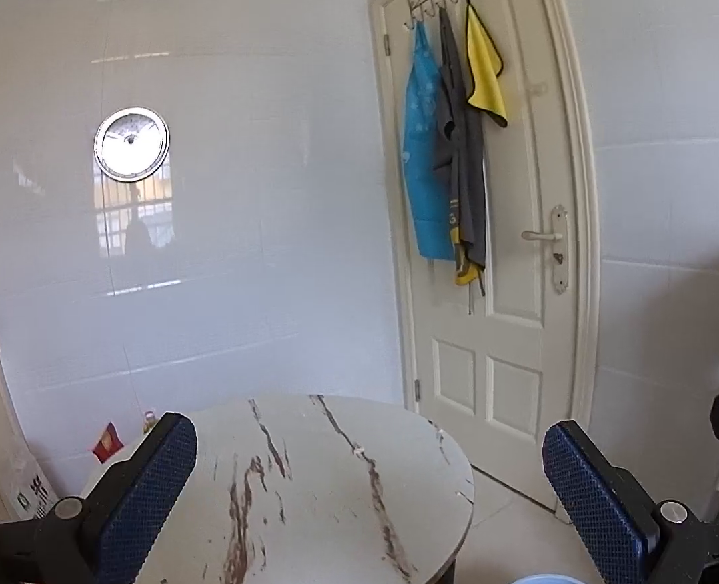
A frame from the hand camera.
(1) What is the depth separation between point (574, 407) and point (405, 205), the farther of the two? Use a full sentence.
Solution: Depth-wise, point (405, 205) exceeds point (574, 407) by 0.60 m.
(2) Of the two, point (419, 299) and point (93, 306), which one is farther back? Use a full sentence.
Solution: Of point (419, 299) and point (93, 306), the more distant from the viewpoint is point (419, 299).
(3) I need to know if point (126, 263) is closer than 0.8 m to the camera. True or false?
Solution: false
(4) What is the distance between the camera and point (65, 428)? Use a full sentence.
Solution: The camera sees point (65, 428) at a depth of 1.16 m.
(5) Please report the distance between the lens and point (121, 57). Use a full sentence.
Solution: The distance from the camera to point (121, 57) is 1.14 m.
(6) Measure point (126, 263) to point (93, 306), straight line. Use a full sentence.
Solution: A string stretched from point (126, 263) to point (93, 306) would measure 0.19 m.
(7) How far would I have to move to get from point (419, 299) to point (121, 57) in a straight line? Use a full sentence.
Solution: The straight-line distance between point (419, 299) and point (121, 57) is 1.48 m.
